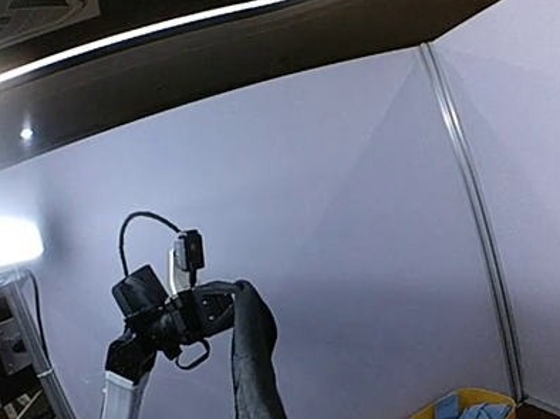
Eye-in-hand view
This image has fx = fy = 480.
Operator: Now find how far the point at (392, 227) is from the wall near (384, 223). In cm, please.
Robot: Roughly 2.4 cm.
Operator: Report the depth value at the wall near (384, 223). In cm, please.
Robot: Roughly 103.7 cm.
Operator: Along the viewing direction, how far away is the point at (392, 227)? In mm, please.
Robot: Roughly 1042 mm.
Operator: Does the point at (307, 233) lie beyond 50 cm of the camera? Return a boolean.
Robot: True
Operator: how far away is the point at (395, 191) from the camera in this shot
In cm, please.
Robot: Roughly 104.9 cm.
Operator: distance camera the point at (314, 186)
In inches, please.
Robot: Roughly 38.9 in.
